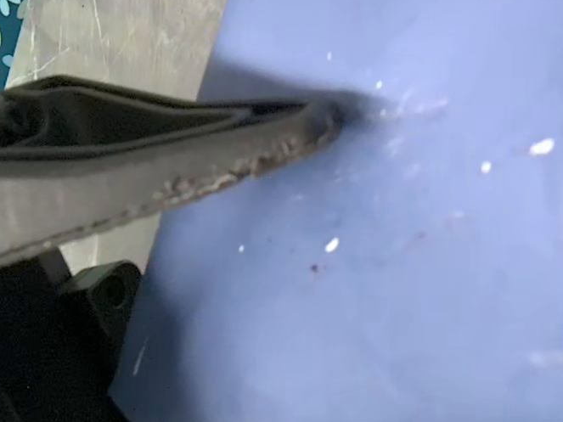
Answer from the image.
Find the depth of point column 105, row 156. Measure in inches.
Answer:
~3.3 inches.
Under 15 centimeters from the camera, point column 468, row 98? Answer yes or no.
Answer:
Yes.
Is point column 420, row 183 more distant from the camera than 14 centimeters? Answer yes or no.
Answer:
No.
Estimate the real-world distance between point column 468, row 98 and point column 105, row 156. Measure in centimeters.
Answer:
~5.1 centimeters.
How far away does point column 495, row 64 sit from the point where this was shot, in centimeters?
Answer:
~7.1 centimeters.
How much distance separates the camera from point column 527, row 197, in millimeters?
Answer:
~64 millimeters.
